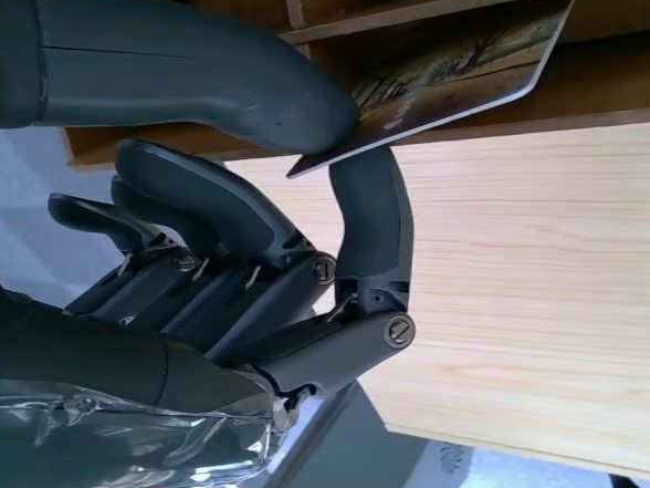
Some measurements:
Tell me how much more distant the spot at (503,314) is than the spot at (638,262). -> 5.7 cm.
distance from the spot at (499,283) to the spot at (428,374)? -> 11.2 cm.
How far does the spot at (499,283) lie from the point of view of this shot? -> 29.6 cm.
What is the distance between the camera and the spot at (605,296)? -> 27.3 cm.
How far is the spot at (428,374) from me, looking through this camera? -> 37.2 cm.
